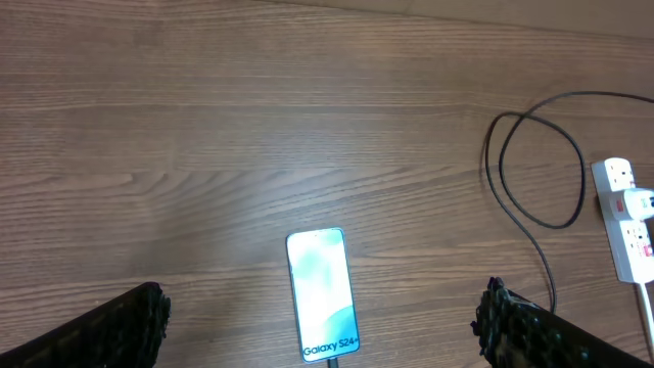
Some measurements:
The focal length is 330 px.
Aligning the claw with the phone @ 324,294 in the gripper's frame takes 0.4 centimeters left and 23.7 centimeters down.
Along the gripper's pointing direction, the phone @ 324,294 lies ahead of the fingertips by 24.4 centimeters.
